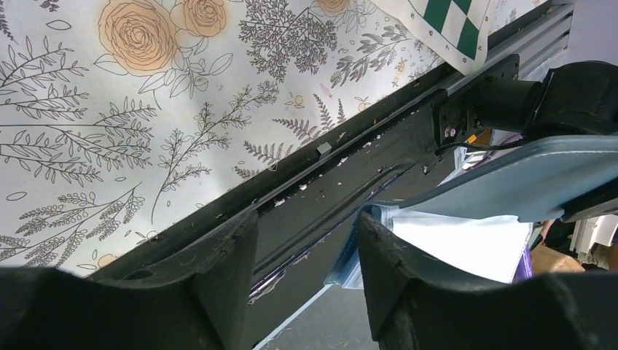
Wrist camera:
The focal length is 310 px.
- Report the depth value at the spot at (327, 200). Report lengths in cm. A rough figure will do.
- ~30 cm
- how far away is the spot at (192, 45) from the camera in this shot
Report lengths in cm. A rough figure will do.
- ~19 cm
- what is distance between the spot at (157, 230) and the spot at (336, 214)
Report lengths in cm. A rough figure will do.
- ~17 cm
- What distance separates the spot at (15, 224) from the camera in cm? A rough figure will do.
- ~16 cm
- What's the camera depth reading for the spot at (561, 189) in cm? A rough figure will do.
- ~11 cm
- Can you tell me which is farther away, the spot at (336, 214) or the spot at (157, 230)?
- the spot at (336, 214)
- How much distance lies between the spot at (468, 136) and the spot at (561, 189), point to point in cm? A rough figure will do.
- ~33 cm
